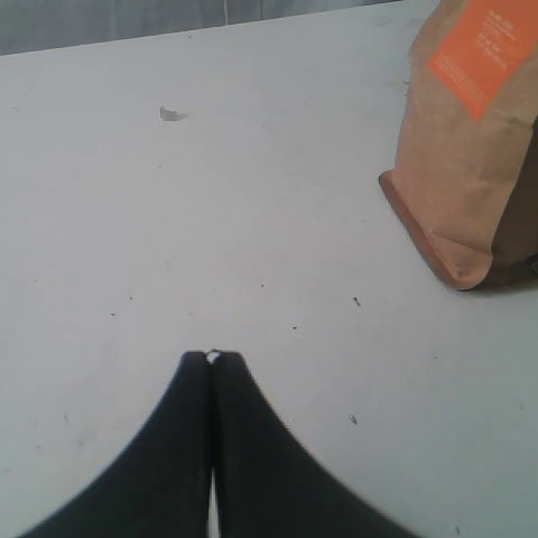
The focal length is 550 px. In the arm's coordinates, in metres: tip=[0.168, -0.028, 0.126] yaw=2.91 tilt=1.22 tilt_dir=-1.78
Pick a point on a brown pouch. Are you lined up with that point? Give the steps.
Brown pouch: pixel (487, 136)
Going straight down, the gripper lands: below the picture
Gap right in the picture ≈ 0.132 m
Gap up in the picture ≈ 0.169 m
Picture right, in the arm's axes = (cos(yaw), sin(yaw)) = (cos(2.91), sin(2.91)) = (-0.973, 0.230)
Picture up, in the arm's axes = (-sin(yaw), cos(yaw)) = (-0.230, -0.973)
Move = gap right × picture right + gap up × picture up = 0.132 × (-0.973, 0.230) + 0.169 × (-0.230, -0.973) = (-0.167, -0.134) m
New position = tip + move = (0.168, -0.028) + (-0.167, -0.134) = (0.001, -0.162) m
Length of the move = √((-0.167)² + (-0.134)²) = 0.214 m
Lined up (within 0.02 m)? 0.214 ≥ 0.02, so no
